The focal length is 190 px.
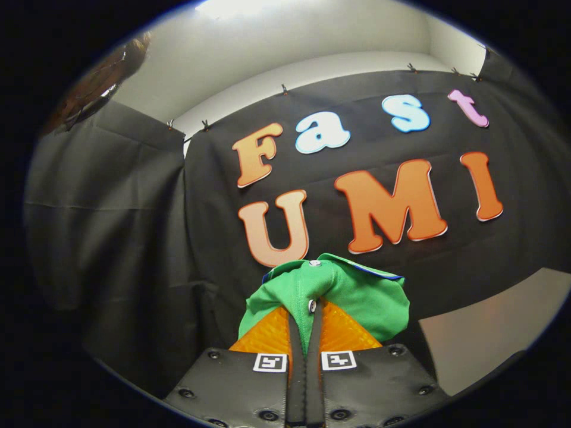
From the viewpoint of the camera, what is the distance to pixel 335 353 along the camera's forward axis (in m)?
0.060

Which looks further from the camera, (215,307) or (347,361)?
(215,307)

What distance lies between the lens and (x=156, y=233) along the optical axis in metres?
0.693

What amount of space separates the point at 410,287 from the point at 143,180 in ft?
3.621

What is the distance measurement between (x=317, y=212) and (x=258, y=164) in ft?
1.170

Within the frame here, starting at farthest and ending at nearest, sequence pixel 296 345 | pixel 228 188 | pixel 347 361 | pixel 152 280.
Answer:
pixel 228 188 → pixel 152 280 → pixel 296 345 → pixel 347 361

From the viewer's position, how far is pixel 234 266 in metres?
0.776

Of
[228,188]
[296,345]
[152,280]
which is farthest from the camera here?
[228,188]

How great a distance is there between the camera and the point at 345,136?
2.182ft

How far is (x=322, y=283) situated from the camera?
127mm

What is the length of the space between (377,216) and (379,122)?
430 mm

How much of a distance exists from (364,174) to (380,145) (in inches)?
6.00

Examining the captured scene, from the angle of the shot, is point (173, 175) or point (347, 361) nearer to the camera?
point (347, 361)

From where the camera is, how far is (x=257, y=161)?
2.649ft

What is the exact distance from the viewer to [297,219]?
683mm

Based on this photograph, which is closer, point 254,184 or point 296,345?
point 296,345

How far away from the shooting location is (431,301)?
0.435 m

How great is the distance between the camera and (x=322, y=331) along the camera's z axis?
87 mm

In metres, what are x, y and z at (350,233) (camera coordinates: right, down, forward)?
(0.206, 0.071, 0.598)

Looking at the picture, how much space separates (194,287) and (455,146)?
1.269 metres

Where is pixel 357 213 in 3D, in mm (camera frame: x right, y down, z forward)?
(230, -2, 594)

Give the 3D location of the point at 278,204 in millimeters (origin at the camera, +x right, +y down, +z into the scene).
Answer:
(-26, -42, 725)

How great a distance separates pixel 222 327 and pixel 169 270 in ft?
1.298
